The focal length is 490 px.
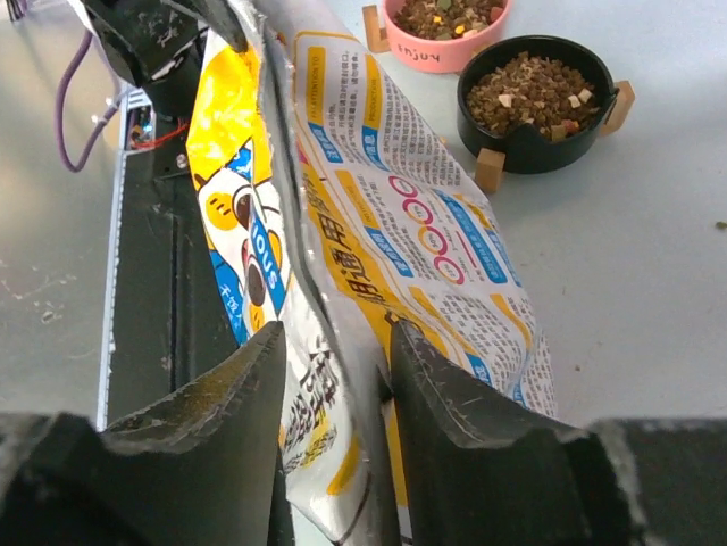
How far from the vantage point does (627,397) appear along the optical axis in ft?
1.200

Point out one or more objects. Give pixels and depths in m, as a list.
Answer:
- pet food [531,94]: 0.426 m
- pink bowl [437,56]: 0.479 m
- black bowl [535,149]: 0.408 m

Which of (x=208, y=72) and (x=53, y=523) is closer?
(x=53, y=523)

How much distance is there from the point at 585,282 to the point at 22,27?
78.5 cm

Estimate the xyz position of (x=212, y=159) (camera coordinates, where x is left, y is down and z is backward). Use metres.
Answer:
(0.084, -0.063, -0.269)

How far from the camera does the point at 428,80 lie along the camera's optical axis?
0.512 meters

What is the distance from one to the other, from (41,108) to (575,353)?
0.649m

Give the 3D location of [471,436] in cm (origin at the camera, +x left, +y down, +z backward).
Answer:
(-1.5, 2.2, -6.7)

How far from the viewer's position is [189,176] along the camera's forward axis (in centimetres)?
49.7

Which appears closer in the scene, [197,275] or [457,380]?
[457,380]

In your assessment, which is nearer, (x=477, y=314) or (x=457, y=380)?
(x=457, y=380)

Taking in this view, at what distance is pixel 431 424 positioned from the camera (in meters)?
0.083

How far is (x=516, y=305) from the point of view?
0.250 m

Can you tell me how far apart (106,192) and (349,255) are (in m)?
0.424

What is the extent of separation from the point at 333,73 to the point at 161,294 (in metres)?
0.283

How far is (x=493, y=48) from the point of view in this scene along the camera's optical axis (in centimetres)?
45.4

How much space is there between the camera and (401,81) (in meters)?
0.517

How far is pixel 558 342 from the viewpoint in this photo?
0.389 meters
